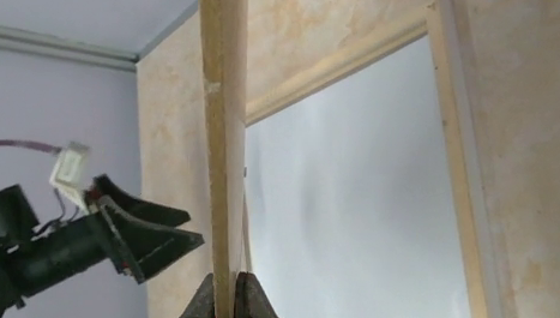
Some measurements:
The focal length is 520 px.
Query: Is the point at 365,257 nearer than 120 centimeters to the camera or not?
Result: Yes
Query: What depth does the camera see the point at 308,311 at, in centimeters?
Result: 58.0 centimeters
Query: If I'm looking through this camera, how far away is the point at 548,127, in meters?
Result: 0.401 meters
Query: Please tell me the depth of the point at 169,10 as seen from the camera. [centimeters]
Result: 87.5 centimeters
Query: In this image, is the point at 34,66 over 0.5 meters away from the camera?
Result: Yes
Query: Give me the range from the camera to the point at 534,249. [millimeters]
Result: 399 millimeters
